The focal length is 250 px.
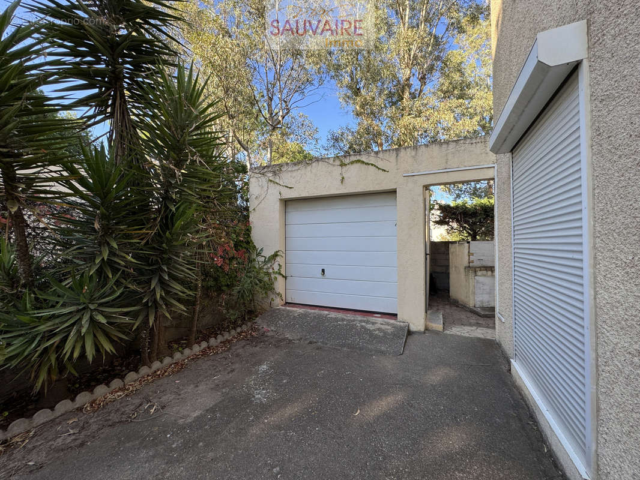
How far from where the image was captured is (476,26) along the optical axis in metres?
9.94

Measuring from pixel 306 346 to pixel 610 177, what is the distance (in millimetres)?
3519

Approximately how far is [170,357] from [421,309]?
12.0 feet

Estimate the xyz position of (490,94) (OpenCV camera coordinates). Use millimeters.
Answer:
(5991, -5107, 8891)

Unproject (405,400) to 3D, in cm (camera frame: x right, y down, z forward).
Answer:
(82, 154, 244)

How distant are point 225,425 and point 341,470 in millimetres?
1047

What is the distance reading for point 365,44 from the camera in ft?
31.4

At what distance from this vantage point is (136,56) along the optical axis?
289cm

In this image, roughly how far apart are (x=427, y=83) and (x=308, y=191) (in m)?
9.16

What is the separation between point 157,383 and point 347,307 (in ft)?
10.2

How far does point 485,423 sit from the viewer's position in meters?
2.11

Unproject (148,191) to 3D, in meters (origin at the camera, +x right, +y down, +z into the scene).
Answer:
(-1.88, -0.53, 2.78)

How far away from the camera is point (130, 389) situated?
264 centimetres

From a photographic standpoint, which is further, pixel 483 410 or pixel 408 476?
pixel 483 410

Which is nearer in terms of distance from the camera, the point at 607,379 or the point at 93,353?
the point at 607,379

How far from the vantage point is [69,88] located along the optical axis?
2605 millimetres

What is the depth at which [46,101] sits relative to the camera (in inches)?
87.1

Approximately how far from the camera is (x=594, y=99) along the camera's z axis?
1.34 m

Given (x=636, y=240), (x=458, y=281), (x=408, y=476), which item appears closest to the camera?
(x=636, y=240)

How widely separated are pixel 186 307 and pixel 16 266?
5.99 ft

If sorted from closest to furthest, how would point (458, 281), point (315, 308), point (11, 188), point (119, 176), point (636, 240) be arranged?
point (636, 240)
point (11, 188)
point (119, 176)
point (315, 308)
point (458, 281)

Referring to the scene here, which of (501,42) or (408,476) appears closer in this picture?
(408,476)

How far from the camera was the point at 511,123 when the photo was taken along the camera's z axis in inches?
93.2
